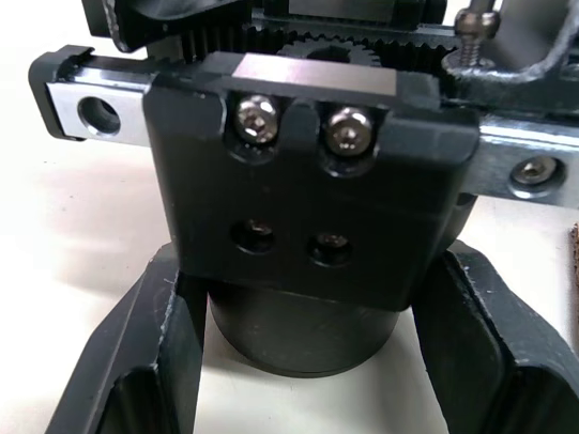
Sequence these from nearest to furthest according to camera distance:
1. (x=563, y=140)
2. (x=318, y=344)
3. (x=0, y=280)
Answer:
(x=563, y=140) → (x=318, y=344) → (x=0, y=280)

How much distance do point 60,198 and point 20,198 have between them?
1.2 cm

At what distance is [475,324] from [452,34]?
46 mm

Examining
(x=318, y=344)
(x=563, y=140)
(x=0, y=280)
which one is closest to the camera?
(x=563, y=140)

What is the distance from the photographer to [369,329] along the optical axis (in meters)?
0.077

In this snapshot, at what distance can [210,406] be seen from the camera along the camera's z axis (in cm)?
8.7

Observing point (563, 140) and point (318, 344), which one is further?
point (318, 344)

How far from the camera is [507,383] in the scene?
0.059 meters

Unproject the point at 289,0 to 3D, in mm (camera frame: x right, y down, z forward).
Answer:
(0, -36, 71)

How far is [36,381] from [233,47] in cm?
8.0

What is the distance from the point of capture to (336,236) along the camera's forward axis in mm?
56

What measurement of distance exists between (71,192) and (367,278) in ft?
0.347

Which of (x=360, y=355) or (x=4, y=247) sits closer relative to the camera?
(x=360, y=355)

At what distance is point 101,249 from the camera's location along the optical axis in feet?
0.370

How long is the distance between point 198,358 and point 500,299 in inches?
2.04

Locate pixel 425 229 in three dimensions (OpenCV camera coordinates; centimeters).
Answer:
(1.7, 0.2, 5.4)

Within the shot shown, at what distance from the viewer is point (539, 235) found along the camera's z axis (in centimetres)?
12.8

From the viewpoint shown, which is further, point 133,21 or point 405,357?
point 405,357

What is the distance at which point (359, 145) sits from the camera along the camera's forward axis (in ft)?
0.166

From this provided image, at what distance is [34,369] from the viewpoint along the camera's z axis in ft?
0.294

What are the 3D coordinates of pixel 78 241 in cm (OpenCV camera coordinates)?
(-5.9, 0.7, 11.4)

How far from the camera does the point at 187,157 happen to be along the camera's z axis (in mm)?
52
